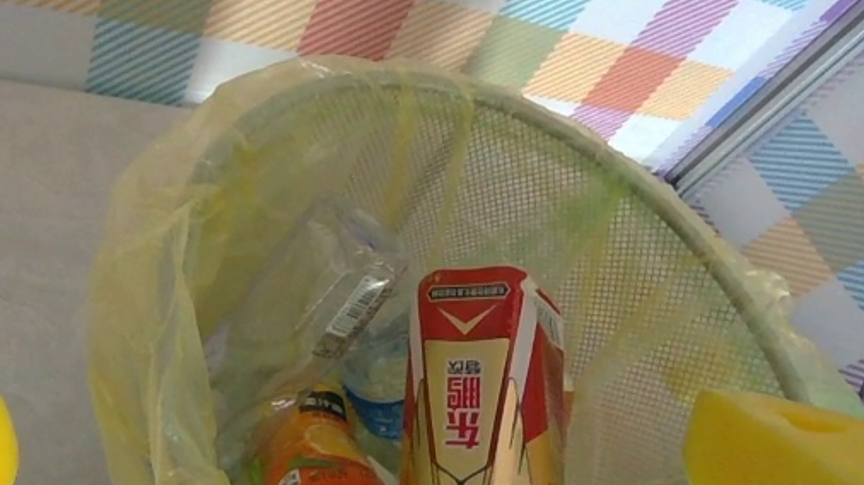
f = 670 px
Q1. What distance is the green bag-lined bin near <644, 258> from the robot's fingertips, in centimeters? Round it. Number only.
A1. 28

